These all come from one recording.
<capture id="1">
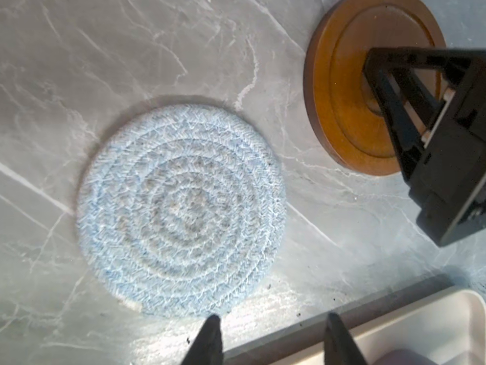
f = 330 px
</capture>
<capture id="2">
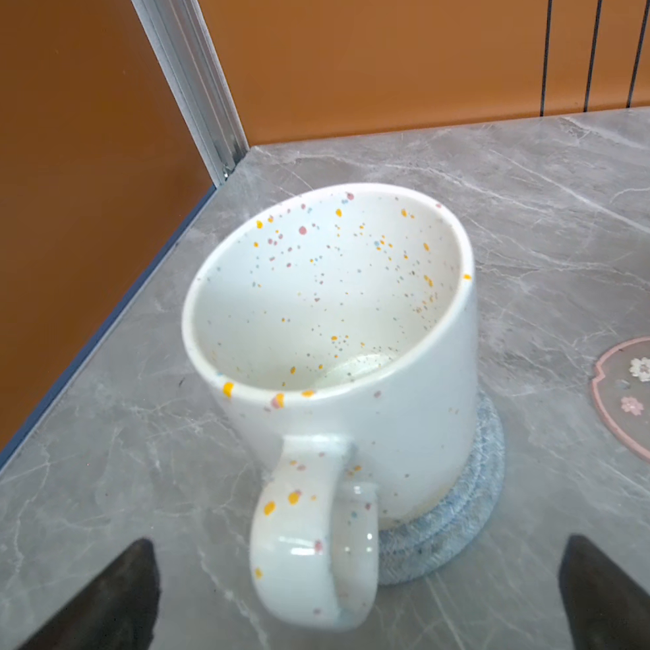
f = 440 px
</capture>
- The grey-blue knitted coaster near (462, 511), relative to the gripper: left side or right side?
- right
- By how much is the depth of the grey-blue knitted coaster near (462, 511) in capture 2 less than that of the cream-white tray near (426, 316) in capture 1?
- 7.7 cm
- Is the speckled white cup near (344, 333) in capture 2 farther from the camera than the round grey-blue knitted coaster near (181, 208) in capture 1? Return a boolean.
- true
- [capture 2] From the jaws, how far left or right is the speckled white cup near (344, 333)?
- left: 0.5 cm
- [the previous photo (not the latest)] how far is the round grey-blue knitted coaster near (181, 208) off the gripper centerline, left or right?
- left: 4.5 cm
